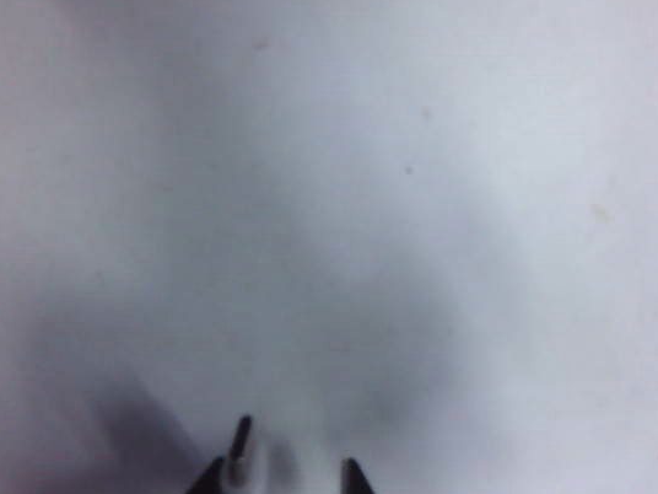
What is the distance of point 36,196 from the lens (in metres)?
0.094

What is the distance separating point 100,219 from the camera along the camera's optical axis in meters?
0.096

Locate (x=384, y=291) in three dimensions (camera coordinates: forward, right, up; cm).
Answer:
(10.5, 1.1, -0.8)

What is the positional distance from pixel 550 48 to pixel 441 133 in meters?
0.025

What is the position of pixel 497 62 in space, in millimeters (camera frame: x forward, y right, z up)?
(100, 30, 33)

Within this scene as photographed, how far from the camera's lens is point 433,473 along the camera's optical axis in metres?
0.113

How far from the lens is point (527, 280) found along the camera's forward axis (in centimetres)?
10.9

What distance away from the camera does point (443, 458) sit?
0.113 metres

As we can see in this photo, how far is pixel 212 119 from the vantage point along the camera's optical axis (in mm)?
96

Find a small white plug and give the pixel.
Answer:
(239, 454)

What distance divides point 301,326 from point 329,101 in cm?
4.1

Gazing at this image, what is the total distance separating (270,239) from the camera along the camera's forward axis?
0.330 feet

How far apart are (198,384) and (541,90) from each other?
0.083 meters

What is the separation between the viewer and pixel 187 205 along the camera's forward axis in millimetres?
98

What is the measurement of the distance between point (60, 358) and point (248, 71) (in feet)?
0.195
